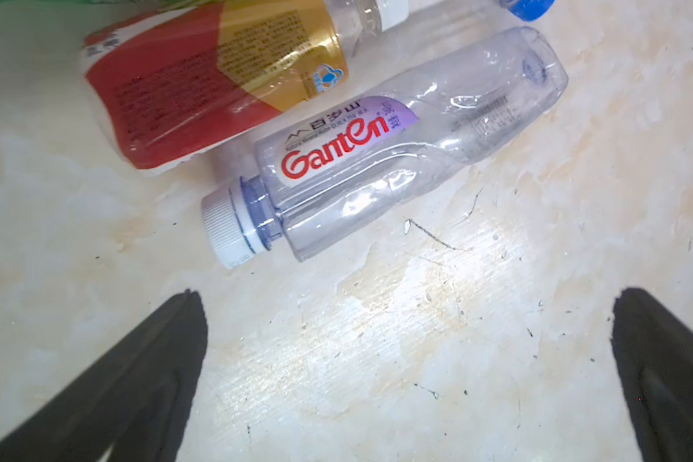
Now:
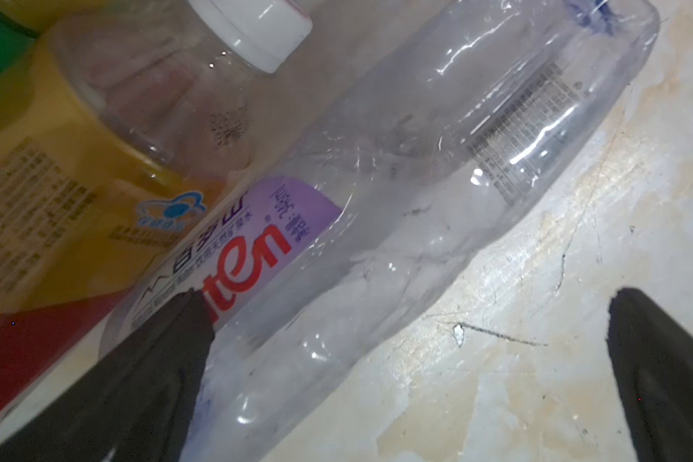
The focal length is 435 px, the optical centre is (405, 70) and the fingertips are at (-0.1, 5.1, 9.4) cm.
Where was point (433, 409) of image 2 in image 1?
[377, 272]
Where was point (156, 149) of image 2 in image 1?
[341, 41]
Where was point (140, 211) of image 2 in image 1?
[318, 69]
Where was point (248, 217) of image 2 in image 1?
[366, 110]
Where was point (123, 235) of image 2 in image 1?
[304, 78]
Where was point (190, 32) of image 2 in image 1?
out of view
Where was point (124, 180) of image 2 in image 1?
[326, 49]
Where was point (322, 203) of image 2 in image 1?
[410, 114]
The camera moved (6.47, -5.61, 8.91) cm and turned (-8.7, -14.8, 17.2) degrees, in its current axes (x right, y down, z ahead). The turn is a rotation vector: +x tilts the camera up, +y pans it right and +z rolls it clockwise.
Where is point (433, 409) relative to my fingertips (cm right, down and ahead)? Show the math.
Same point in image 1: (377, 272)
Lens distortion: small
Corrected for the turn = (377, 272) rotated by (8.7, 14.8, -17.2) degrees = (538, 185)
Parallax in y = 185 - 409 = -224 px
Pixels from centre = 185 - 70 = 115 px
Depth = (focal length * move down - pixels from centre * move ahead) / parallax = (435 * (-5.61) - 115 * 8.91) / (-224) = (-2440.35 - 1024.65) / (-224) = -3465 / (-224) = 15.5 cm
Right of the camera: about 1.0 cm
Down from the camera: about 11.3 cm
Offset = (right, down, depth) - fingertips = (1.0, 11.3, 15.5) - (-0.1, 5.1, 9.4) = (1.1, 6.2, 6.1) cm
Between the fingers? no
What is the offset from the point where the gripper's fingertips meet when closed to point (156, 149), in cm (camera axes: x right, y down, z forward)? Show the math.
Same point in image 1: (341, 41)
Lens distortion: small
Corrected for the turn = (341, 41) rotated by (8.7, 14.8, -17.2) degrees = (437, -22)
Parallax in x = 437 - 156 = 281 px
Pixels from centre = 437 - 405 = 32 px
Depth = (focal length * move right - pixels from centre * move ahead) / parallax = (435 * 6.47 - 32 * 8.91) / 281 = (2814.45 - 285.12) / 281 = 2529.33 / 281 = 9.0 cm
Right of the camera = (x - centre x) * depth / focal length = (156 - 405) * 9.0 / 435 = -5.2 cm
Down from the camera = (y - centre y) * depth / focal length = (149 - 70) * 9.0 / 435 = 1.6 cm
Offset = (right, down, depth) - fingertips = (-5.2, 1.6, 9.0) - (-0.1, 5.1, 9.4) = (-5.1, -3.5, -0.4) cm
Between the fingers? no
